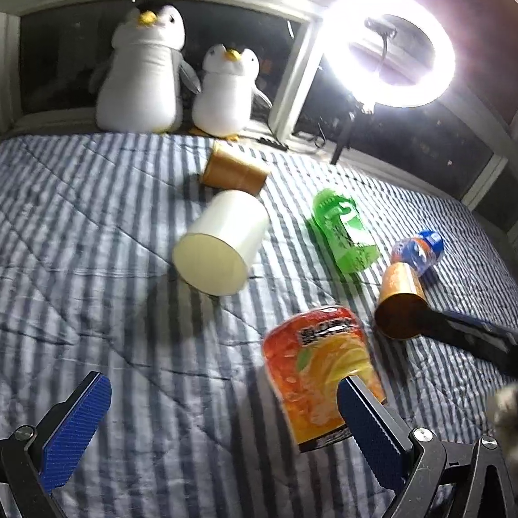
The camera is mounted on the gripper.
To approach the green bottle at column 351, row 244 from the side away from the white cup at column 214, row 256, do I come in from the left or right, in the camera view?
right
If a cloth were dragged sideways across the view toward the left, which would be the final one it met, the brown paper cup at column 401, row 302 or the white cup at column 214, row 256?
the white cup
If this photo were cropped to just its left half, would most of the brown paper cup at column 401, row 302 survive the crop?
no
